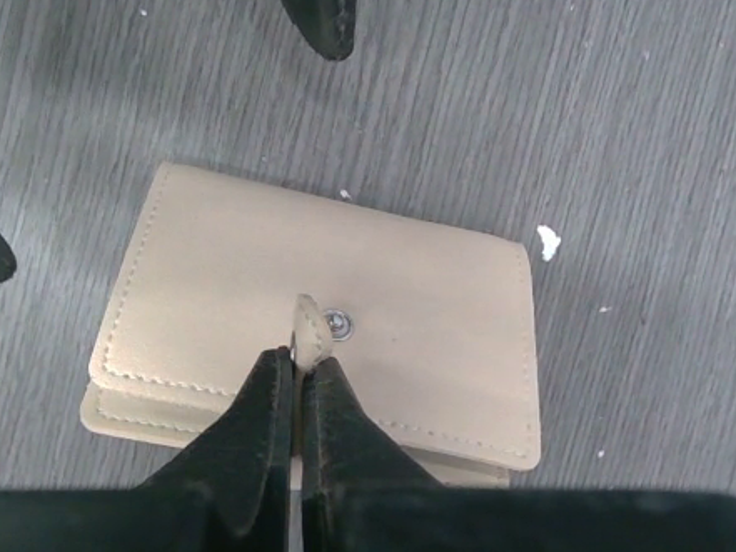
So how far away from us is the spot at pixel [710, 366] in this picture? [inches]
9 in

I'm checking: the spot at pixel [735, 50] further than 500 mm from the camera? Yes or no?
no

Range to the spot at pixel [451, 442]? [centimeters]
16 cm

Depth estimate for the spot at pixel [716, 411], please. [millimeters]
232 mm

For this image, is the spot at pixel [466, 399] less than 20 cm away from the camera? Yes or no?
yes

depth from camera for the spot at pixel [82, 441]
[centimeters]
21 cm

